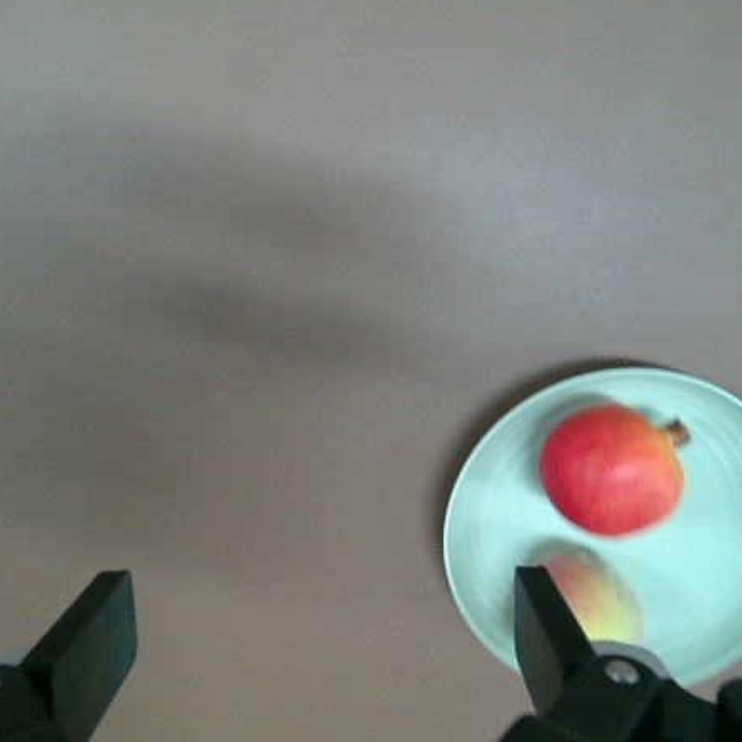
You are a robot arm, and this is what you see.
Query: what is distance of the red fruit @ (609, 467) to the camera
In meters, please.
Result: The red fruit @ (609, 467) is at a depth of 0.354 meters.
Query: Grasp planning: width of the red fruit @ (609, 467)? In meters, please.
Result: To grasp the red fruit @ (609, 467), the gripper must open about 0.079 meters.
Query: From the red fruit @ (609, 467), how far is the pale green plate @ (714, 574)? In meters, please.
Result: In the real scene, the red fruit @ (609, 467) and the pale green plate @ (714, 574) are separated by 0.154 meters, point to point.
